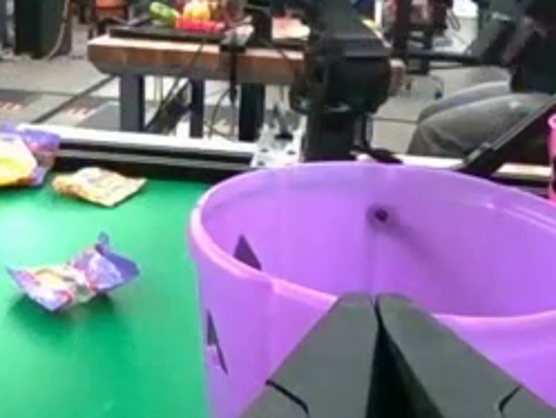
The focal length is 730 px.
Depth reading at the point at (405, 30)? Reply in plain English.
Close to 191.6 centimetres.
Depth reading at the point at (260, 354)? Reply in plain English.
Close to 25.5 centimetres.
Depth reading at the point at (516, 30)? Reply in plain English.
Close to 54.0 centimetres.
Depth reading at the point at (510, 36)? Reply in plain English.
Close to 54.3 centimetres.
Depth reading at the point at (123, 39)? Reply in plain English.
Close to 185.7 centimetres.
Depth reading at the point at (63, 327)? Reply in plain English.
Close to 47.8 centimetres.
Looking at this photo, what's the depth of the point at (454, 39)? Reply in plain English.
Around 237.7 centimetres.
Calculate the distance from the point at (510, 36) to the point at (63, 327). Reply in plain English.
About 38.5 centimetres apart.
